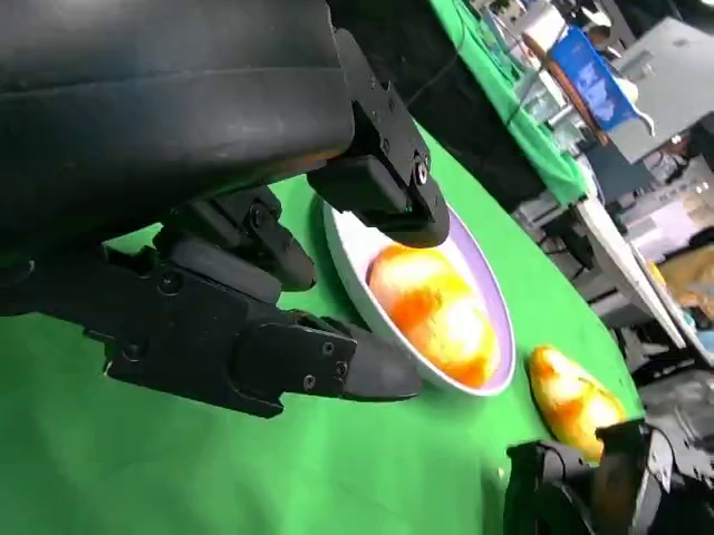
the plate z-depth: 12.0 in
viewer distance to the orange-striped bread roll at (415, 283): 9.9 in
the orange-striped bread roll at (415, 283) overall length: 3.9 in
